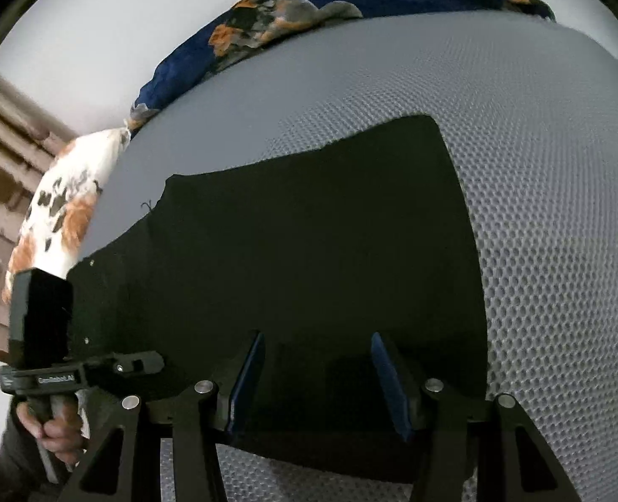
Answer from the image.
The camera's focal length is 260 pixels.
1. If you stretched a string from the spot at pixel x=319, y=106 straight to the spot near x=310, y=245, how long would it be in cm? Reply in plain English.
Straight-line distance, the spot at pixel x=319, y=106 to the spot near x=310, y=245: 15.8cm.
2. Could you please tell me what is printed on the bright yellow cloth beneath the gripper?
The cloth beneath the gripper is actually black or very dark rather than bright yellow, and no print is visible on it.
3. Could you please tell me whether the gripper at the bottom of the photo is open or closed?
The gripper is open, with a gap between its two fingers.
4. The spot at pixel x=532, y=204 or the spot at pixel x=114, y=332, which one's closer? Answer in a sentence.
Between the spot at pixel x=114, y=332 and the spot at pixel x=532, y=204, the one closer to the camera is the spot at pixel x=532, y=204.
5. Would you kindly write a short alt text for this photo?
A gripper reaches over dark fabric lying on a grey textured surface, with floral fabrics in the background and a hand holding another device at the left.
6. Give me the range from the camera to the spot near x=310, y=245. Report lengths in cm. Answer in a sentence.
From the look of it, the spot near x=310, y=245 is 15.5cm from the camera.
